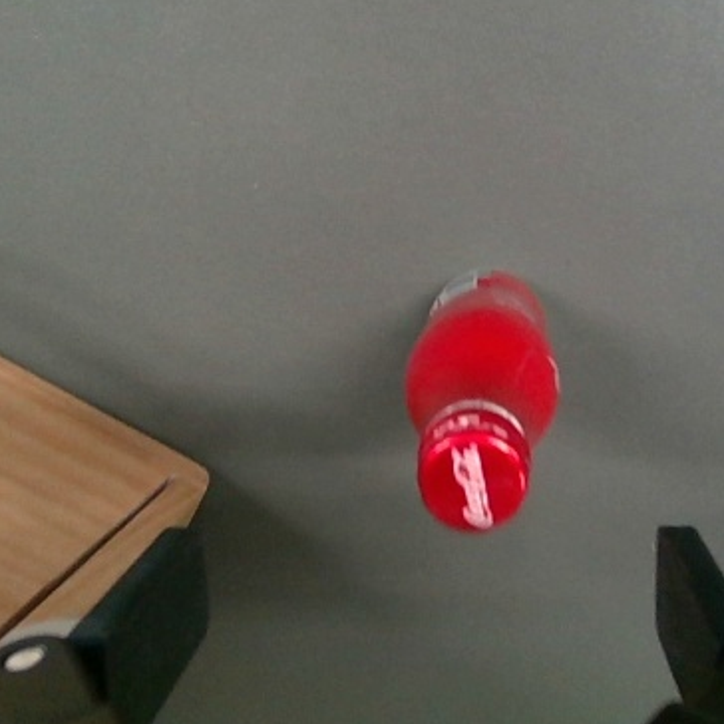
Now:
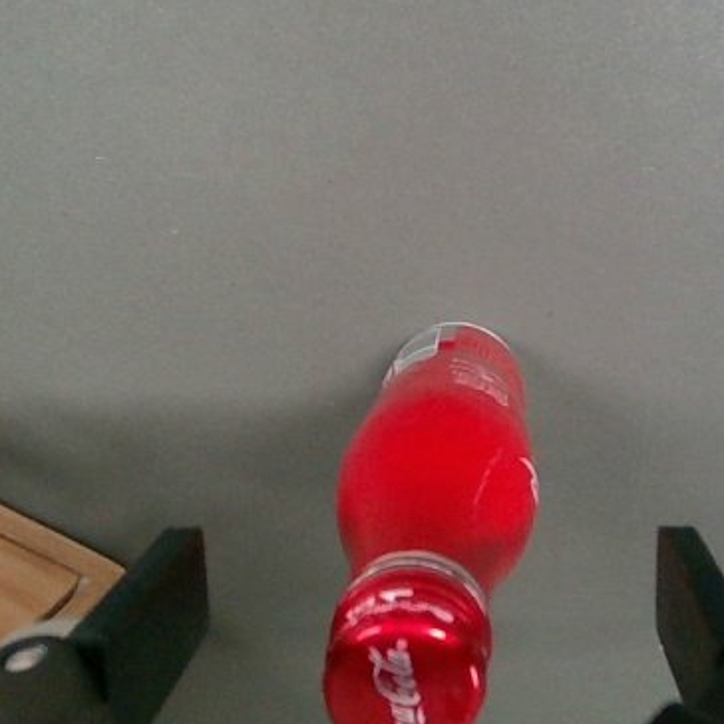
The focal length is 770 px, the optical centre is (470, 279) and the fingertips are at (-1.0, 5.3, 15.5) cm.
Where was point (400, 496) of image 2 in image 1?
[463, 368]
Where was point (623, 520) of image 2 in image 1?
[628, 442]
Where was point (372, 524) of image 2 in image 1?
[444, 389]
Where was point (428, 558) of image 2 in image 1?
[487, 404]
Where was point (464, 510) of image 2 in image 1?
[509, 381]
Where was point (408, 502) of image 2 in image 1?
[469, 372]
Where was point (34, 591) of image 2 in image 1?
[139, 477]
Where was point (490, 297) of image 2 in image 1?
[517, 247]
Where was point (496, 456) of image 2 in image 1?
[529, 352]
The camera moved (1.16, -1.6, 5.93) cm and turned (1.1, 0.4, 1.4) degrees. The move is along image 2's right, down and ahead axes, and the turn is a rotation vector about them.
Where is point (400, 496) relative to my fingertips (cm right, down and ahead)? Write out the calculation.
Same point in image 1: (463, 368)
Lens distortion: small
With the camera's turn undone = (463, 368) rotated by (-1.1, -0.4, -1.4) degrees = (460, 383)
Shift in y = 383 - 496 = -113 px
Pixels from centre = 383 - 279 = 104 px
Depth = (focal length · move down - pixels from centre · move ahead) / shift = (770 · (-1.6) - 104 · 5.93) / (-113) = (-1232 - 616.72) / (-113) = -1848.72 / (-113) = 16.4 cm
Right of the camera = (x - centre x) · depth / focal length = (400 - 470) · 16.4 / 770 = -1.5 cm
Down from the camera = (y - centre y) · depth / focal length = (496 - 279) · 16.4 / 770 = 4.6 cm
Offset = (right, down, depth) - fingertips = (-1.5, 4.6, 16.4) - (-1.0, 5.3, 15.5) = (-0.5, -0.7, 0.9) cm
Would the fingertips close on that exact spot? maybe
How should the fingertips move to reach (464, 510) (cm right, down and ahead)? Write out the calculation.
Same point in image 1: (509, 381)
Lens distortion: small
With the camera's turn undone = (509, 381) rotated by (-1.1, -0.4, -1.4) degrees = (506, 395)
Shift in y = 395 - 510 = -115 px
Pixels from centre = 395 - 279 = 116 px
Depth = (focal length · move down - pixels from centre · move ahead) / shift = (770 · (-1.6) - 116 · 5.93) / (-115) = (-1232 - 687.88) / (-115) = -1919.88 / (-115) = 16.7 cm
Right of the camera = (x - centre x) · depth / focal length = (464 - 470) · 16.7 / 770 = -0.1 cm
Down from the camera = (y - centre y) · depth / focal length = (510 - 279) · 16.7 / 770 = 5.0 cm
Offset = (right, down, depth) - fingertips = (-0.1, 5.0, 16.7) - (-1.0, 5.3, 15.5) = (0.9, -0.3, 1.2) cm
Would the fingertips close on that exact spot? maybe
